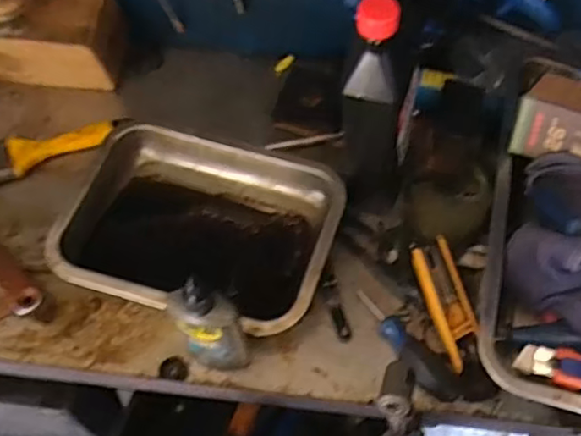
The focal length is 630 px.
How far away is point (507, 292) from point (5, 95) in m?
0.602

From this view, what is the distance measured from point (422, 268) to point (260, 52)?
353 mm

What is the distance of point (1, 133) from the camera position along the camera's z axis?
75.6 centimetres

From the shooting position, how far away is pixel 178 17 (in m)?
0.775

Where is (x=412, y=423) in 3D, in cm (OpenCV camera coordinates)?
(10.0, 16.9, 50.3)

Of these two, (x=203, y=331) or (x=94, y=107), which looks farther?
(x=94, y=107)

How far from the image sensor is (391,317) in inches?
23.06

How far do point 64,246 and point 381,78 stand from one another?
0.344 m

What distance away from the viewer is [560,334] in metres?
0.472

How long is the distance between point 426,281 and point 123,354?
0.944ft

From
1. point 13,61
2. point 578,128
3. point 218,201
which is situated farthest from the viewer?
point 13,61

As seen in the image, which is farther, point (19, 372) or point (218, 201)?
point (218, 201)

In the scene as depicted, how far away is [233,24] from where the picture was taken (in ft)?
2.503

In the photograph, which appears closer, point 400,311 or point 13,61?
point 400,311

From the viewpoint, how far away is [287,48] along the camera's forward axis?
778mm

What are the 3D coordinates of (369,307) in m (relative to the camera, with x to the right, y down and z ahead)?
(0.077, 0.088, 0.612)

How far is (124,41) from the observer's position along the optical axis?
0.774m

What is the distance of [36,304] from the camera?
620 millimetres

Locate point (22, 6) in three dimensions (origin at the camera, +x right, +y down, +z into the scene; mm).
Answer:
(-265, -211, 688)

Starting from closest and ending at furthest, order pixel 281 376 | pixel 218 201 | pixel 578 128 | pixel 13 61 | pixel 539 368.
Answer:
pixel 539 368 → pixel 578 128 → pixel 281 376 → pixel 218 201 → pixel 13 61

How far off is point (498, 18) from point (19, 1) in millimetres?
483

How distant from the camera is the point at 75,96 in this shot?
780 mm

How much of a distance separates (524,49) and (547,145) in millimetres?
160
